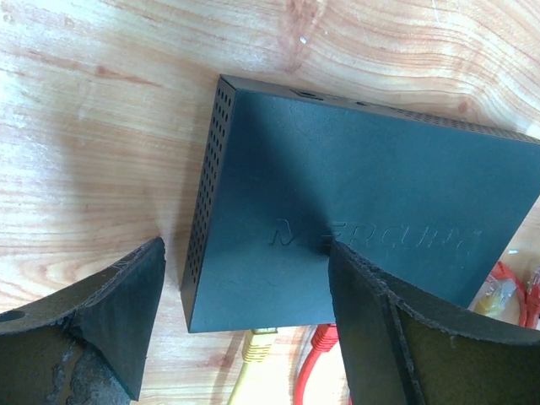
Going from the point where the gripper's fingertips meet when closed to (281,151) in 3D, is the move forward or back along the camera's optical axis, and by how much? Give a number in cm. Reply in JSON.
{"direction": "back", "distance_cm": 2.7}

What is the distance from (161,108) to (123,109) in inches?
0.50

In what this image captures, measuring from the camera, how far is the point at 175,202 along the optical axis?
14.5 centimetres

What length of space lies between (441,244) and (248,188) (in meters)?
0.104

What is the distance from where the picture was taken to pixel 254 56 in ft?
0.422

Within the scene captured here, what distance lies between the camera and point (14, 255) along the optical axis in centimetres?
13.2

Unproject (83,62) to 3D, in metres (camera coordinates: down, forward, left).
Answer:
(-0.044, 0.111, 0.059)

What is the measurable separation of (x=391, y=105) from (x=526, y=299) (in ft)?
0.648

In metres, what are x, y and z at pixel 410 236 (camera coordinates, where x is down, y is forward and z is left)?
(0.015, 0.165, -0.062)

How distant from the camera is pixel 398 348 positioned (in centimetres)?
8.4

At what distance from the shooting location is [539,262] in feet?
0.858

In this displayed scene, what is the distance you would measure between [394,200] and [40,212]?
13.6cm

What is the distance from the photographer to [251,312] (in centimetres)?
15.0

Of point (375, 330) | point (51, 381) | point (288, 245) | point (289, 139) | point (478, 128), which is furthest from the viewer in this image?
point (478, 128)

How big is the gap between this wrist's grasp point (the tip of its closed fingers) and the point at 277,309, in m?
0.030

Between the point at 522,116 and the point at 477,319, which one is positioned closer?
the point at 477,319

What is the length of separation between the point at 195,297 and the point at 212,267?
0.015 meters

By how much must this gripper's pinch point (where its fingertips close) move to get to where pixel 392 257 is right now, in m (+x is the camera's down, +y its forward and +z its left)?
(0.006, 0.018, -0.065)

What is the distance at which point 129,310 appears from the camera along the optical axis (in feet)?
0.336

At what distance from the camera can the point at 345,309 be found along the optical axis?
0.125m

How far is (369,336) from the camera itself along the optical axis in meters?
0.102

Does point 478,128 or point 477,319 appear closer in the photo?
point 477,319

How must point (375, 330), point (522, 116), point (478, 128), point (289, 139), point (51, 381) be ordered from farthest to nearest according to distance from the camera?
point (522, 116) → point (478, 128) → point (289, 139) → point (375, 330) → point (51, 381)

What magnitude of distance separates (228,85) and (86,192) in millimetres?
66

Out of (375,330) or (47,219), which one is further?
(47,219)

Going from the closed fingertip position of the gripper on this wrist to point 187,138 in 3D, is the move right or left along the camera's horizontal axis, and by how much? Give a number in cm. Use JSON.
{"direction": "left", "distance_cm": 2.0}

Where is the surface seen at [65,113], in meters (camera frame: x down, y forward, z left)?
(-0.029, 0.116, 0.067)
